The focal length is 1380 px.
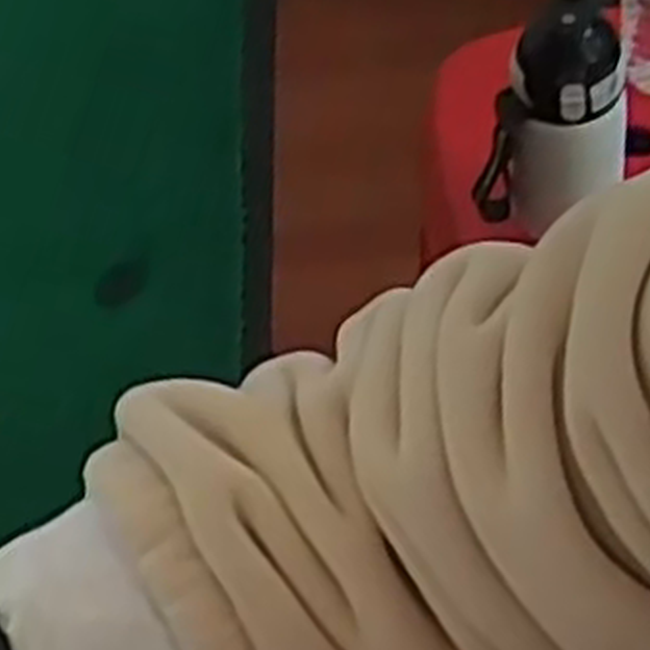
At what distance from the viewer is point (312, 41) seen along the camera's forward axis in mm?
1611

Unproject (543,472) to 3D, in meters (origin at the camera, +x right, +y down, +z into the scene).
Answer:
(0.058, 0.039, 0.366)

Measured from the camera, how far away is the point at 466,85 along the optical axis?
41.87 inches

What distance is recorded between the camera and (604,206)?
36.8 cm

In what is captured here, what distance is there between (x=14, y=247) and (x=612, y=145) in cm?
44.1

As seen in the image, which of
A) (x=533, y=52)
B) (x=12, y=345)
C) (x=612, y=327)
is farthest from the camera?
(x=533, y=52)

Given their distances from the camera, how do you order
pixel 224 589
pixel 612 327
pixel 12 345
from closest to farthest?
pixel 612 327, pixel 224 589, pixel 12 345

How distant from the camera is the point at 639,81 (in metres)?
0.970

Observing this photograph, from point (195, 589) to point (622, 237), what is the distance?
0.159 meters

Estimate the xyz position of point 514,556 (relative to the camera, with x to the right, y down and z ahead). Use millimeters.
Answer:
(51, 62, 366)

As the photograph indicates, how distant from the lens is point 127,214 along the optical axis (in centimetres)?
61.3

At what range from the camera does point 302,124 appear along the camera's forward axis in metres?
1.615

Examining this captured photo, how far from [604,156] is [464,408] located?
553mm

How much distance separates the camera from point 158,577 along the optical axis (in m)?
0.403

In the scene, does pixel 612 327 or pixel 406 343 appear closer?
pixel 612 327

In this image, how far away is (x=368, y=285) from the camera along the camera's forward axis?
1479mm

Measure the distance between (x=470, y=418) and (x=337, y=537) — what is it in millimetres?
64

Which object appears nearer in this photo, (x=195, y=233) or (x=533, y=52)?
(x=195, y=233)

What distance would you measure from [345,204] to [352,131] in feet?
0.285

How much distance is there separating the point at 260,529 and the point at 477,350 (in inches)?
3.32

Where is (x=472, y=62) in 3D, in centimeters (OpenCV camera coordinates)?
(11.2, -19.9, 104.6)

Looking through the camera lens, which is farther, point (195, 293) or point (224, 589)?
point (195, 293)

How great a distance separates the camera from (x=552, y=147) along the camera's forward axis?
34.01 inches
